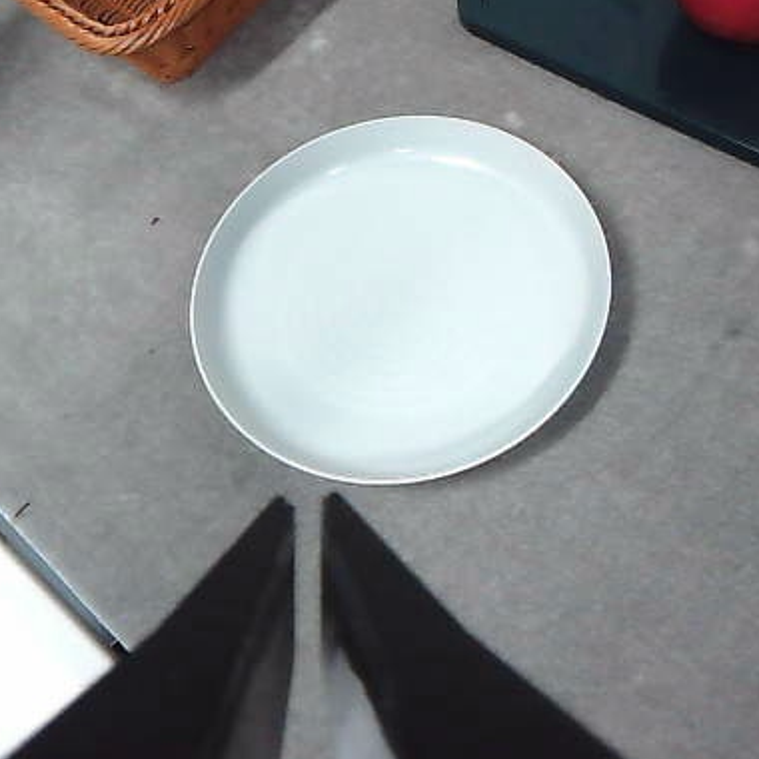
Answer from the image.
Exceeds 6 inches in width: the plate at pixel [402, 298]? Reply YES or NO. YES
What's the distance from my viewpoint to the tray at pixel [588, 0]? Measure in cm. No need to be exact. 46 centimeters.
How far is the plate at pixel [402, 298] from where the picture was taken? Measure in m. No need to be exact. The camera is 0.41 meters from the plate at pixel [402, 298].
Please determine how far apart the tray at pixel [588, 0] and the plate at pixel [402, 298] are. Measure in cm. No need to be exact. The distance is about 19 centimeters.
